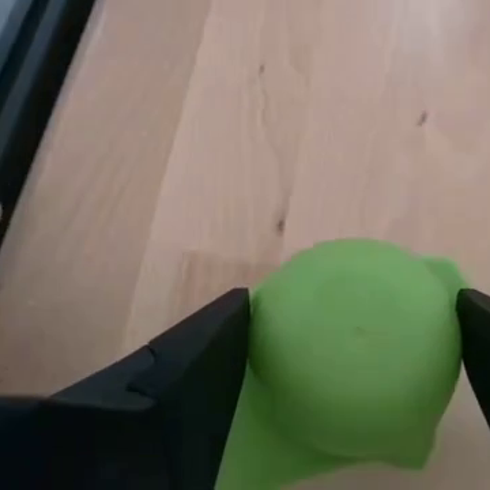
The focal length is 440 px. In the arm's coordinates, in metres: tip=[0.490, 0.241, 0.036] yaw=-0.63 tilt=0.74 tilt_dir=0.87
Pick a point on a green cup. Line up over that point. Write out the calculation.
Green cup: at (353, 345)
Spot straight below the gripper: (353, 318)
Offset right in the image ≈ -0.003 m
Offset up in the image ≈ -0.008 m
Image right, in the arm's axes = (cos(yaw), sin(yaw)) = (cos(-0.63), sin(-0.63)) = (0.808, -0.589)
Image up, in the arm's axes = (-sin(yaw), cos(yaw)) = (0.589, 0.808)
Move = offset right × image right + offset up × image up = -0.003 × (0.808, -0.589) + (-0.008) × (0.589, 0.808) = (-0.007, -0.005) m
Goal = tip + move = (0.490, 0.241) + (-0.007, -0.005) = (0.483, 0.236) m
Distance to move = √((-0.007)² + (-0.005)²) = 0.009 m
Lined up before the move (within 0.02 m)? 0.009 < 0.02, so yes
